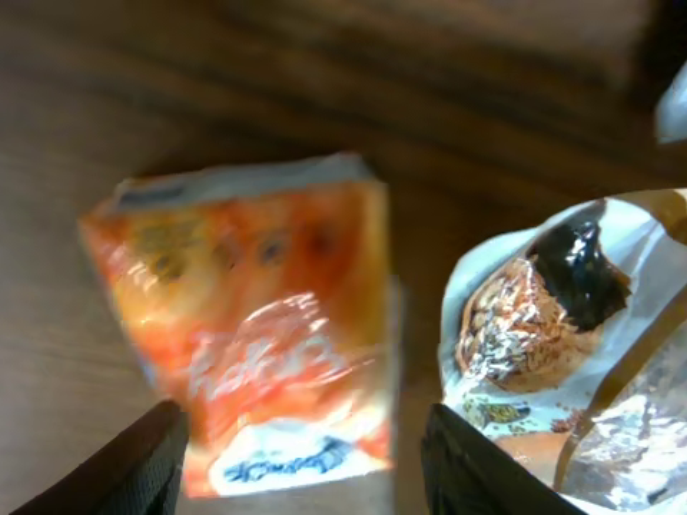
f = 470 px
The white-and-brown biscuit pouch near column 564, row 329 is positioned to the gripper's right.
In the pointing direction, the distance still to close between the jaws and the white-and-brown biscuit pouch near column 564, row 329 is 0.5 centimetres.
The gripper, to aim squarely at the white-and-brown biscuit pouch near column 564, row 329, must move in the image up.
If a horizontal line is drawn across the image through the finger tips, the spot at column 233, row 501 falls below it.
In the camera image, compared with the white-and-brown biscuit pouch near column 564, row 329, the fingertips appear lower.
